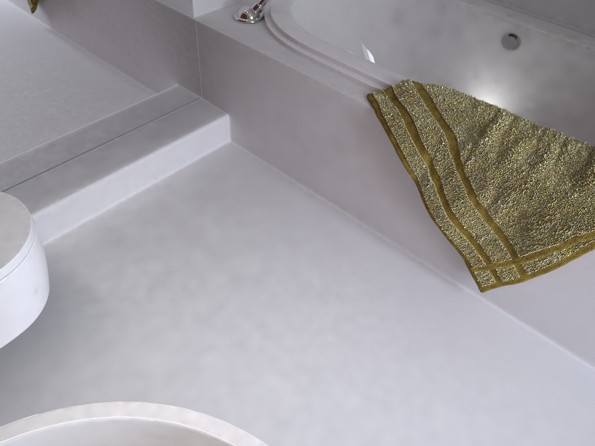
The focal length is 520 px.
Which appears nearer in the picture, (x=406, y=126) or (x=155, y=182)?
(x=406, y=126)

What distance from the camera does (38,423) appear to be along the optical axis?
40cm

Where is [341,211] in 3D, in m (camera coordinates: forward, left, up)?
(1.86, -0.16, 0.04)

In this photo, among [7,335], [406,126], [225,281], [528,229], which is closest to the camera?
[7,335]

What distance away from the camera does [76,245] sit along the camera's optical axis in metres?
1.68

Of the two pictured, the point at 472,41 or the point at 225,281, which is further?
the point at 472,41

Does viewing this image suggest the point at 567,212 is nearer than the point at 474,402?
Yes

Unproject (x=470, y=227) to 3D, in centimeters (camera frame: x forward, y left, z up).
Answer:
(144, -48, -1)

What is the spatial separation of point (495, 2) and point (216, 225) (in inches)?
59.0

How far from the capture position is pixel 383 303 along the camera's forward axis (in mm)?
1578

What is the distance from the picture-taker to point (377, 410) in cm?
133

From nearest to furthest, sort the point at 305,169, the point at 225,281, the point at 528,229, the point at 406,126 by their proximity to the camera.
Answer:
the point at 528,229
the point at 406,126
the point at 225,281
the point at 305,169

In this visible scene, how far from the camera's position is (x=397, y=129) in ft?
4.79

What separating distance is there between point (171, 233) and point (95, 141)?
0.44 m

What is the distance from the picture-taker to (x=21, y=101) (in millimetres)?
1542

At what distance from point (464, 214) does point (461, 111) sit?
0.95 feet

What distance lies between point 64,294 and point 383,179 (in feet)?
3.40

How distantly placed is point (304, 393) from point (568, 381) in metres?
0.73

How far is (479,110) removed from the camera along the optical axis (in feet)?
4.68

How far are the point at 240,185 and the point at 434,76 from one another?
1.02m

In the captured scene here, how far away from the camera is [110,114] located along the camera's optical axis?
181cm

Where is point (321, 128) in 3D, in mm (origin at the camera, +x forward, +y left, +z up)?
(1717, -78, 317)

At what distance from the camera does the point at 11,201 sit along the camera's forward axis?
1.18m
